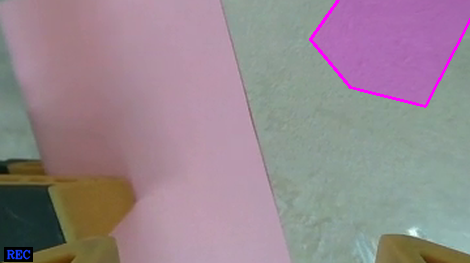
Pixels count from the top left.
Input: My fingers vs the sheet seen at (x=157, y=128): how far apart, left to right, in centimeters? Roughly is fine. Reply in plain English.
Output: Relative to the jaws, the side-to-side position of the sheet seen at (x=157, y=128) is 4 cm to the left.
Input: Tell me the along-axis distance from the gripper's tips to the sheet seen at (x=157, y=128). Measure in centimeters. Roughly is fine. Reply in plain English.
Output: Along where the gripper points, the separation between its tips and the sheet seen at (x=157, y=128) is 13 cm.
